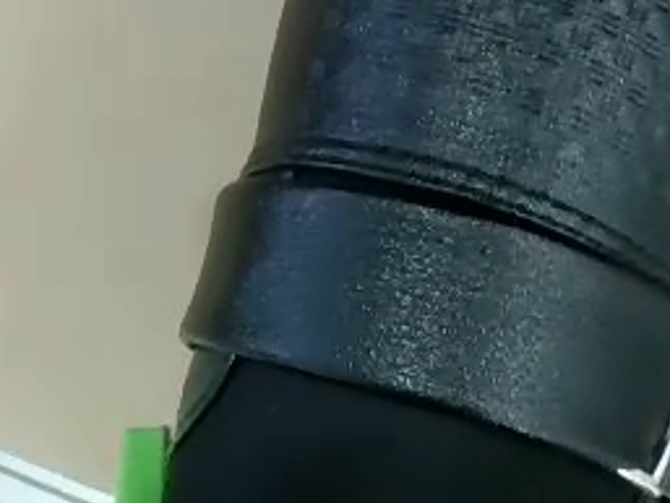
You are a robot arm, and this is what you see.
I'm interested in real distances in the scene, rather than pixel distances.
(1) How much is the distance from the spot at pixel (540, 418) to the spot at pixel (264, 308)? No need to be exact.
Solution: 4 cm
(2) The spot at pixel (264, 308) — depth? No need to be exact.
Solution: 11 cm
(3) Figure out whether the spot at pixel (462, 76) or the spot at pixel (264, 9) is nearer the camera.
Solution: the spot at pixel (462, 76)
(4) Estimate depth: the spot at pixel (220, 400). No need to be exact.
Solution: 12 cm
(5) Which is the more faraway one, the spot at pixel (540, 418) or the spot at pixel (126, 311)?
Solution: the spot at pixel (126, 311)
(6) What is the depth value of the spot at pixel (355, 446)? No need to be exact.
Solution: 11 cm
